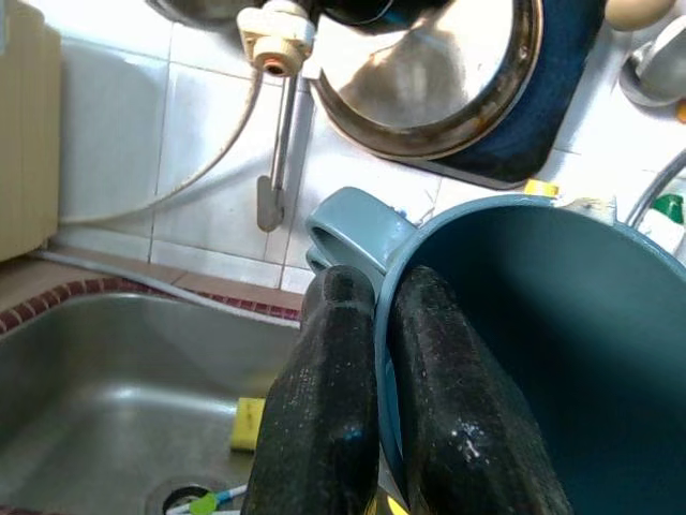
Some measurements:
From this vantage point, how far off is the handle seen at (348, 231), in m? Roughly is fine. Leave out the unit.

0.09

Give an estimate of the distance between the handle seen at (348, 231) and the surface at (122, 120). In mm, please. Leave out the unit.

581

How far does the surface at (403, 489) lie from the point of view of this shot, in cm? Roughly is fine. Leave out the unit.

6

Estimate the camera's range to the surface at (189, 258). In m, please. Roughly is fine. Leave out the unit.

0.61

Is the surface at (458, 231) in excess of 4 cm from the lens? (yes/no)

Yes

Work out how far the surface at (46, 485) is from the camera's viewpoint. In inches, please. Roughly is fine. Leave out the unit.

17

